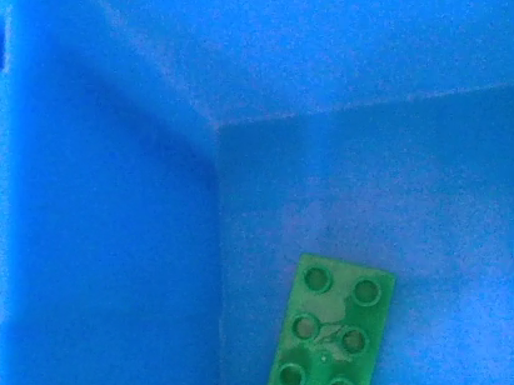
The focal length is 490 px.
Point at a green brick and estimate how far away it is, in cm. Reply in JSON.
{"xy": [332, 333], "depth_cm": 16.3}
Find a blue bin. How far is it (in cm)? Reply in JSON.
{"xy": [149, 128], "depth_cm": 14.1}
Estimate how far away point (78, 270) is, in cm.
10.6
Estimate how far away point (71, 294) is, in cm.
10.3
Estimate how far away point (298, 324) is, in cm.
16.5
